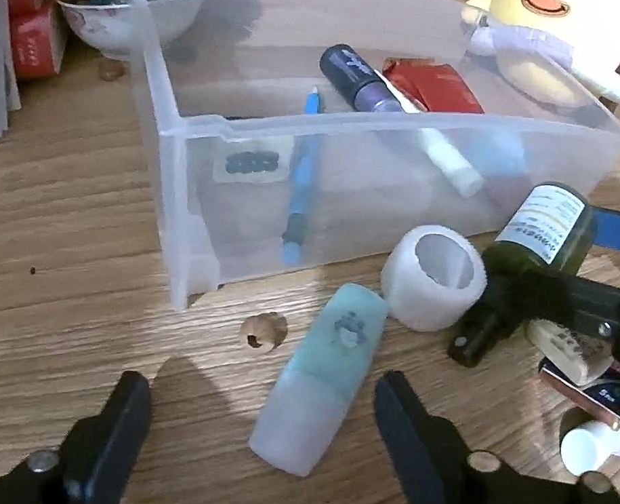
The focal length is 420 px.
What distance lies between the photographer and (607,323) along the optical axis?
11.2 centimetres

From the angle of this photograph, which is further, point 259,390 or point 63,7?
point 63,7

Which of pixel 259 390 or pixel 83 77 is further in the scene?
pixel 83 77

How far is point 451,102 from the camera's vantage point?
0.817ft

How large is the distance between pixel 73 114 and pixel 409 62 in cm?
21.4

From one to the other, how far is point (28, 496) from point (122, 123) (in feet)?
0.651

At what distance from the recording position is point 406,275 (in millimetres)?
149

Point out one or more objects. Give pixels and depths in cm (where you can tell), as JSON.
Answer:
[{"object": "clear plastic bin", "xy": [189, 214]}, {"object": "small bowl", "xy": [103, 28], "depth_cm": 20.6}, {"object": "pale teal tube", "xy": [321, 377], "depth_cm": 12.6}, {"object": "white tape roll", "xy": [433, 279]}]

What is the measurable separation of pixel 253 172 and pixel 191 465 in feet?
0.292

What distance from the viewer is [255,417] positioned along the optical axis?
0.416ft

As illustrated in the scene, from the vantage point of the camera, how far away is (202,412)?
12.4cm

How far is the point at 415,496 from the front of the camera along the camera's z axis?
76 mm

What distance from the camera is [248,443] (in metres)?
0.121

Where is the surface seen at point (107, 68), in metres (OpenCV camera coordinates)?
(-0.129, -0.123, 0.232)

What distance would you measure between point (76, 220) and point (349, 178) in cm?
11.7

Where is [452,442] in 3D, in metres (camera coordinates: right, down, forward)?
(0.032, 0.040, 0.079)

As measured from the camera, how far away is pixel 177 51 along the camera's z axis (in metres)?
0.218

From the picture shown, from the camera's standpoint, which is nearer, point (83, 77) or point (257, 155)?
point (257, 155)
